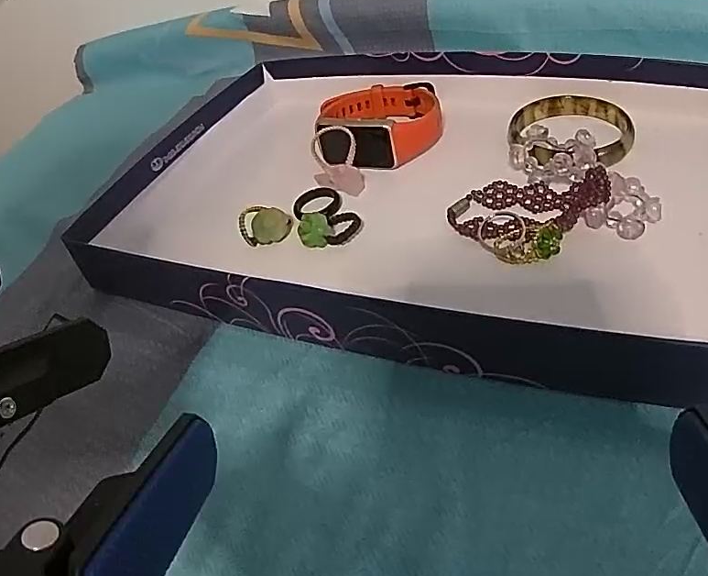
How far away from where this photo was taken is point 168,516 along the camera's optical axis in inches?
3.65

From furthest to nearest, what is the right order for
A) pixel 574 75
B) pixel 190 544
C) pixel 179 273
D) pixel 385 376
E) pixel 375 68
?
pixel 375 68, pixel 574 75, pixel 179 273, pixel 385 376, pixel 190 544

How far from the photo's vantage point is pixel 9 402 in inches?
4.61

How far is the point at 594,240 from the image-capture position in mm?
200

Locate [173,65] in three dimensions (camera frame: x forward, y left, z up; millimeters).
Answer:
(497, 182, 211)

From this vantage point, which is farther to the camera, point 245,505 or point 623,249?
point 623,249

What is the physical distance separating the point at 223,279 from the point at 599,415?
13.1 centimetres

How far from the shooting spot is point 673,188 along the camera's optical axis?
0.209 m

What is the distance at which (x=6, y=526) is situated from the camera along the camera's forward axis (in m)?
0.171

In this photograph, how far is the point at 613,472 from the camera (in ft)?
0.446

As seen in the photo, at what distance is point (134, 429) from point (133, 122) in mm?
313

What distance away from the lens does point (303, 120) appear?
1.084 ft

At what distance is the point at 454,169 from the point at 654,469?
0.544 feet

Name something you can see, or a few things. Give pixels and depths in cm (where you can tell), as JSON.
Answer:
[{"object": "dark blue tray", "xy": [438, 343], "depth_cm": 16.5}, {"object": "orange smartwatch", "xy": [383, 127], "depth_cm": 25.3}, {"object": "green-brown bangle", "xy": [571, 118]}]

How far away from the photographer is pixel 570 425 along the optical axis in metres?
0.150

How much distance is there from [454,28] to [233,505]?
1.082 ft

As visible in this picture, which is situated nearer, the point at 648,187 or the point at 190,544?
the point at 190,544

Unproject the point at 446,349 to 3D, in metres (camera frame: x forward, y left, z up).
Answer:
(0.166, -0.027, -0.019)
